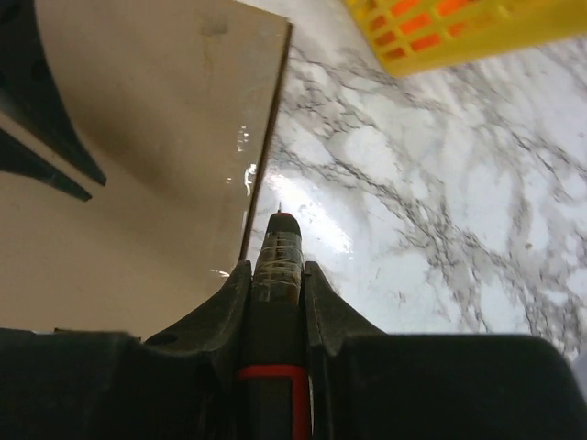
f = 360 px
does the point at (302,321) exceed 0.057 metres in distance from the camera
yes
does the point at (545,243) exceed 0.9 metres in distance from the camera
no
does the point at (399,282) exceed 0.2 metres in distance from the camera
yes
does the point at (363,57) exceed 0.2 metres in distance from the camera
yes
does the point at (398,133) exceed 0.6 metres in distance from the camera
no
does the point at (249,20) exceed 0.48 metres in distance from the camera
no
